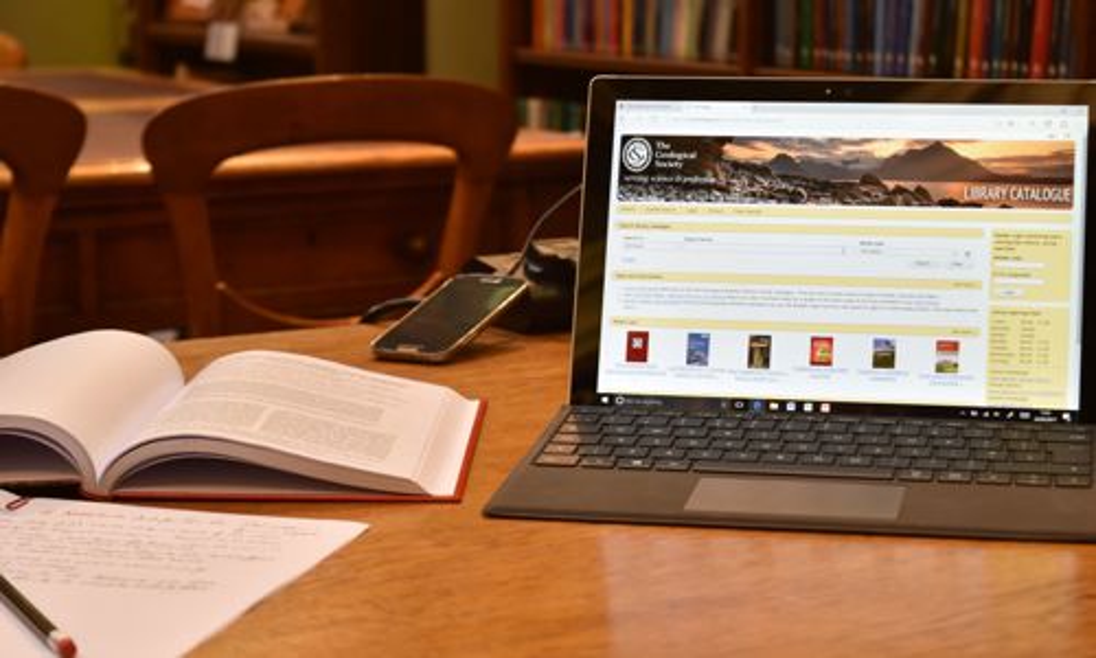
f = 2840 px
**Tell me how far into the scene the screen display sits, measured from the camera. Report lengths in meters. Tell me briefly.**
Estimated at 1.66 meters.

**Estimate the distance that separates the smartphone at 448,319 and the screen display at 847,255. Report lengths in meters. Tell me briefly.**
Roughly 0.33 meters in a straight line.

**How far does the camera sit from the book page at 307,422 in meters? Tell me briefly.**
Depth: 1.62 meters.

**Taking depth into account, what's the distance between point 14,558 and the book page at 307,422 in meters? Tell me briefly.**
Looks like 0.21 meters.

